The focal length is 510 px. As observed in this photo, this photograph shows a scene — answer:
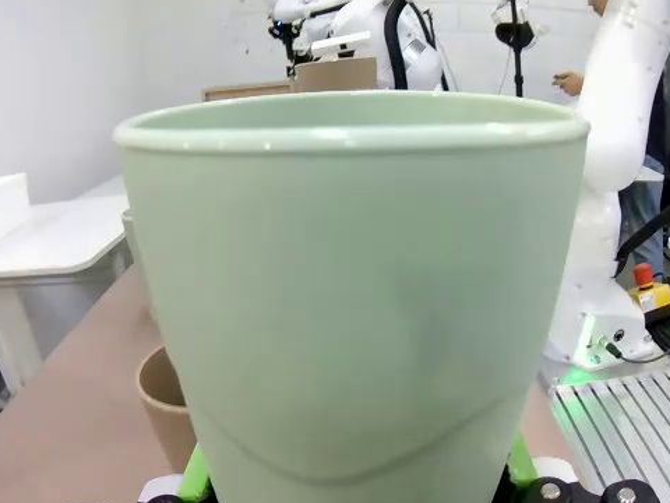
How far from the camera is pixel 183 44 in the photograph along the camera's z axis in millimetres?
3212

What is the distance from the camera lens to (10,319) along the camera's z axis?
1.743 meters

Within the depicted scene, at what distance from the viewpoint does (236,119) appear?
0.099 meters

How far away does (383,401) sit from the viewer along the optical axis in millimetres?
64

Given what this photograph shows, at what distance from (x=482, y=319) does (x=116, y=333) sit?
678 mm

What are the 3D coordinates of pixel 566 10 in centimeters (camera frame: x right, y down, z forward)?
(165.8, -171.9, 308.2)

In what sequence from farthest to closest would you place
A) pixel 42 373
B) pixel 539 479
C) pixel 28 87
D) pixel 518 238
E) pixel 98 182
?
pixel 98 182, pixel 28 87, pixel 42 373, pixel 539 479, pixel 518 238

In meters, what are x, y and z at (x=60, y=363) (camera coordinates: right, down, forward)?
(-0.353, 0.143, 0.577)

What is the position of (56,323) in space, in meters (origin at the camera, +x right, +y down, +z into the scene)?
(-1.202, 0.304, 1.950)

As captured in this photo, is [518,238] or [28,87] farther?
[28,87]

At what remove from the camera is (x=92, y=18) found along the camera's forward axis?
94.23 inches

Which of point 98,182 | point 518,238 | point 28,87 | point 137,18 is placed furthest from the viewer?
point 137,18

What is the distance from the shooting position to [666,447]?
0.539 m

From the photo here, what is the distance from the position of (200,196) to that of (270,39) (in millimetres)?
3527

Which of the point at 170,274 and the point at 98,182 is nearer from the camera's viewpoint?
the point at 170,274

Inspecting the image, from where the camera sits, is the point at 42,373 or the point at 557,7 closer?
the point at 42,373

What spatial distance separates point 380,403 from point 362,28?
2.068 ft

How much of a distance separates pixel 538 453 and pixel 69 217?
134.4 cm

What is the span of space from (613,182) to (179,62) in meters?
3.259

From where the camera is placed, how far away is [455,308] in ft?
0.194

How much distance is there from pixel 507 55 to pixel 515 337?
345.5 cm

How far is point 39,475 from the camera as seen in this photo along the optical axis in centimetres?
38.9

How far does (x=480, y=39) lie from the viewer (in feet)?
9.944
